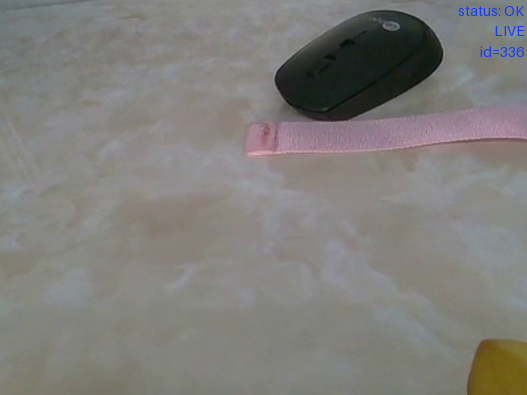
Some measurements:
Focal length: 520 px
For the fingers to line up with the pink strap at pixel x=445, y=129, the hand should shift 0.117 m right.
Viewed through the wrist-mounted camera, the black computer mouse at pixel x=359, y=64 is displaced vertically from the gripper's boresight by 0.003 m up.
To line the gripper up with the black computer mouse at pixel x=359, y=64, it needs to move 0.080 m right.
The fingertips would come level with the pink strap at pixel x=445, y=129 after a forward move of 0.172 m.
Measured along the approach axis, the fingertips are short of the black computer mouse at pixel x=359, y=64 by 0.204 m.
